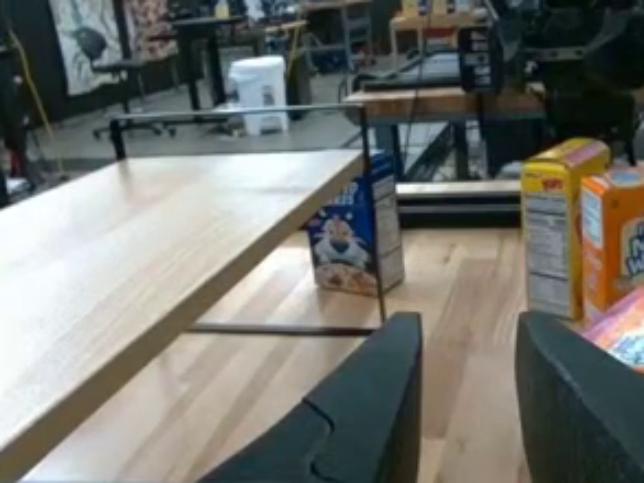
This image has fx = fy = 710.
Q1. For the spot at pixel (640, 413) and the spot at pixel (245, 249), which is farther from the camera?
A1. The spot at pixel (245, 249).

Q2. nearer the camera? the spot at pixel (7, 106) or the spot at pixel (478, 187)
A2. The spot at pixel (478, 187).

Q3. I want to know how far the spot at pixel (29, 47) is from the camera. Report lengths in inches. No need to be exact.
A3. 153 in.

